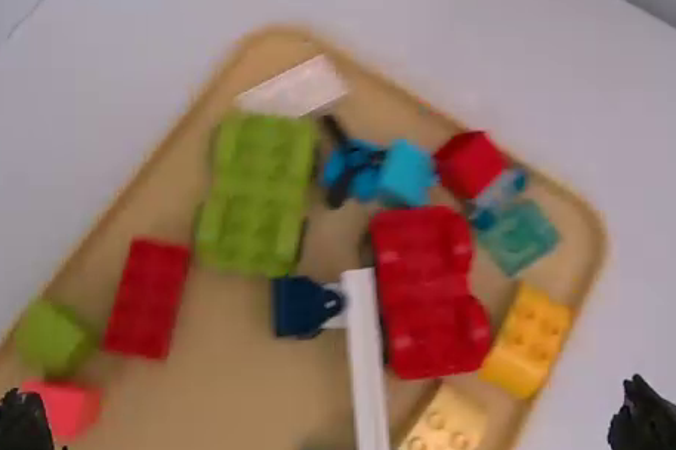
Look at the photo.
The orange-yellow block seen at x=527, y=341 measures 3.5 cm across.
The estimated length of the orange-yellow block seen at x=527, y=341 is 5.9 cm.
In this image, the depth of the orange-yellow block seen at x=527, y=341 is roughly 32.3 cm.
